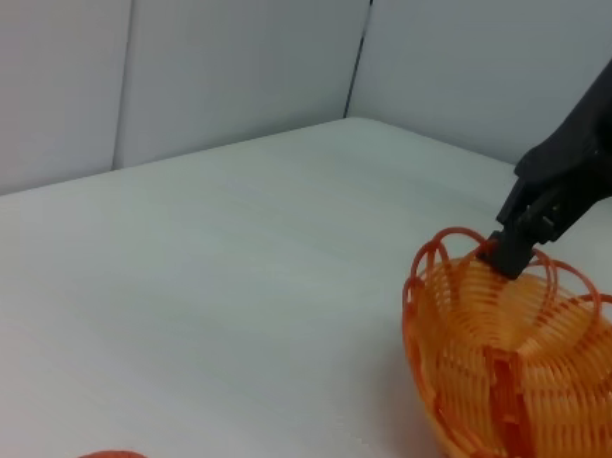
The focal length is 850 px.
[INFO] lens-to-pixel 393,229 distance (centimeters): 63
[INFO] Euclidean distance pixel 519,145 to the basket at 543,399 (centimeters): 50
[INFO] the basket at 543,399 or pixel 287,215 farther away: pixel 287,215
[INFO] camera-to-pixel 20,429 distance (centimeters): 33
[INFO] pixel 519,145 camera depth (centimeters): 86
